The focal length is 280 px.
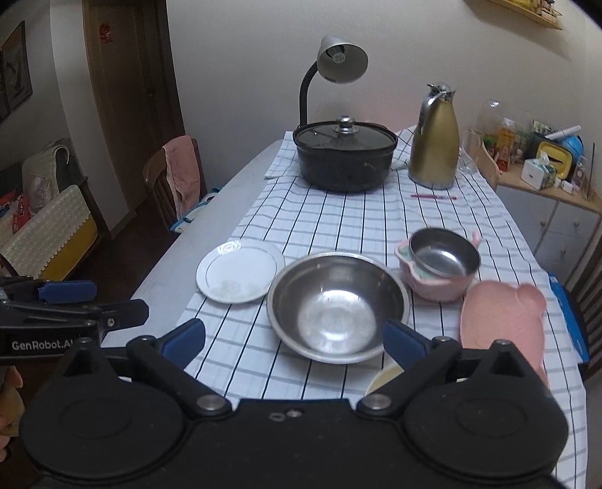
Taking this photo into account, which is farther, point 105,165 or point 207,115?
point 105,165

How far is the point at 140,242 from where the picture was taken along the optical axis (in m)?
1.815

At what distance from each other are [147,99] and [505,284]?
9.340 ft

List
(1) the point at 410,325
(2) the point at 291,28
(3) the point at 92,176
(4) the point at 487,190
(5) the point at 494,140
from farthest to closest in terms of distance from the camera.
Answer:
(3) the point at 92,176
(2) the point at 291,28
(5) the point at 494,140
(4) the point at 487,190
(1) the point at 410,325

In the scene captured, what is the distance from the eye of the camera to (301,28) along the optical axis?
0.801 m

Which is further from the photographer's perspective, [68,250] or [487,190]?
[68,250]

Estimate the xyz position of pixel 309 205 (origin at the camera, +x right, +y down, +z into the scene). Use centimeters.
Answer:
(3.2, -11.5, 63.9)

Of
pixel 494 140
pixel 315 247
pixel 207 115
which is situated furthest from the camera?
pixel 207 115

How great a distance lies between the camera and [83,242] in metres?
1.485

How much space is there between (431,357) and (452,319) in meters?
0.369

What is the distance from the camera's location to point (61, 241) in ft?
4.254

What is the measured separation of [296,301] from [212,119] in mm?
1064

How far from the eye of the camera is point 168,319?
0.409 meters

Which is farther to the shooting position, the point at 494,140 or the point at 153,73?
the point at 153,73

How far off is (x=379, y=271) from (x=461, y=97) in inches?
35.93

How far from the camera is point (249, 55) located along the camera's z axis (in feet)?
2.981

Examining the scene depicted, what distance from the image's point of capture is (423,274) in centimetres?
36.6

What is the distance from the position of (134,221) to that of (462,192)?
2.258m

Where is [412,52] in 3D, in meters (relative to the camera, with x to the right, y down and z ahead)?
(0.430, -0.749, 0.764)

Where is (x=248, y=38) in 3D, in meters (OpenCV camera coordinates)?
(-0.190, -0.866, 0.859)

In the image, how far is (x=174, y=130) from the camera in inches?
93.26

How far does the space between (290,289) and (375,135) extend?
475 millimetres

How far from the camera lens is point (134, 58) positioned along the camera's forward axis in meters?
1.726
